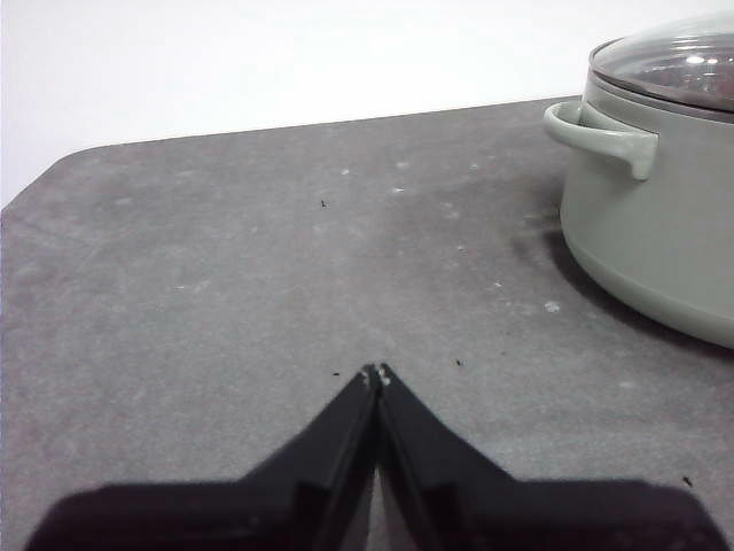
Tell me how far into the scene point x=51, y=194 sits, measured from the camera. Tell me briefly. Somewhere near 0.595m.
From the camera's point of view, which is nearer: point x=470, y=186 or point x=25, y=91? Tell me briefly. Point x=470, y=186 is closer.
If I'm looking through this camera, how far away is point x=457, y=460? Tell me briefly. Roughly 0.084m from the viewpoint.
